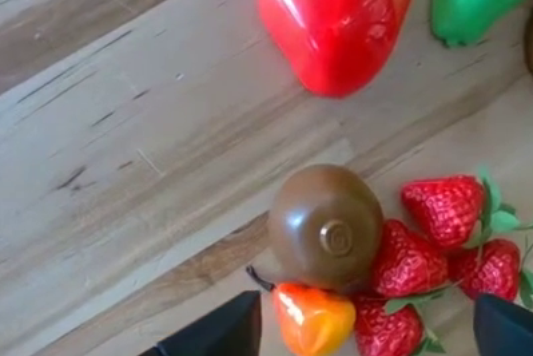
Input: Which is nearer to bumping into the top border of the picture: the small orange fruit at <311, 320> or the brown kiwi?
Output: the brown kiwi
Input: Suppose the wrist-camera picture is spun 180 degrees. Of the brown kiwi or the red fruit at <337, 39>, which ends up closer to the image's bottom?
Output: the red fruit
